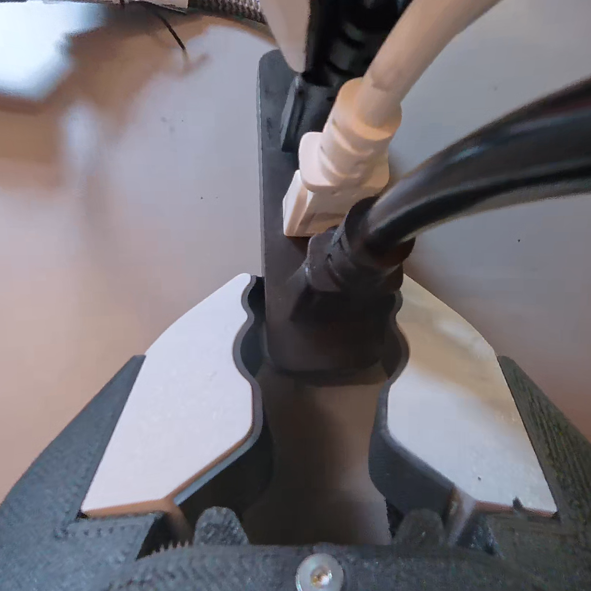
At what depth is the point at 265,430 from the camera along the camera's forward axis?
0.08 m

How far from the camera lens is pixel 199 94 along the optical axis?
169 mm

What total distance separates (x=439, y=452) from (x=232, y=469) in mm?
36

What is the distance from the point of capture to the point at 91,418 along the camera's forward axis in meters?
0.08

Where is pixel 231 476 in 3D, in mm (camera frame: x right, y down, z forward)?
(-11, 32, 69)

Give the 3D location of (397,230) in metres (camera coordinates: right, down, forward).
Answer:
(0.018, -0.011, 0.067)

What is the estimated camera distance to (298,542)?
0.13 m

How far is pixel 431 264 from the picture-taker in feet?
0.53

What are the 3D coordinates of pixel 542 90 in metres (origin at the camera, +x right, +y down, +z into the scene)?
(0.124, -0.102, 0.193)

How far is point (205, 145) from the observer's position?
163 mm

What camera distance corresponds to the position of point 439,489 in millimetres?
62

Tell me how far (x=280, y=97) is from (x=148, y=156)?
5.6cm

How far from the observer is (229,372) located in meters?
0.09

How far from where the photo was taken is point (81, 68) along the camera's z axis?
166mm
